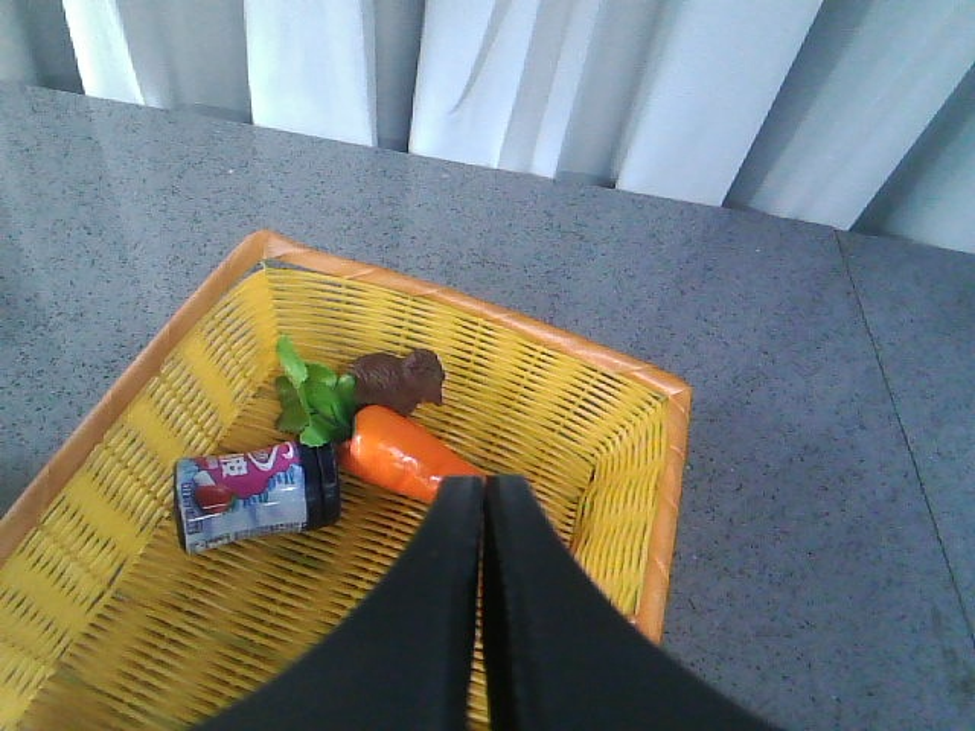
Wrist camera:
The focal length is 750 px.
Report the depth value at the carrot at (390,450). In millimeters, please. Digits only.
399

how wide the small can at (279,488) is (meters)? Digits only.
0.041

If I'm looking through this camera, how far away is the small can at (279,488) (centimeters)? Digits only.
37.9

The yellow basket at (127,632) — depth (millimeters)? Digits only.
366

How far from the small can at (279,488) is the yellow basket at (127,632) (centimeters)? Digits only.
9.8

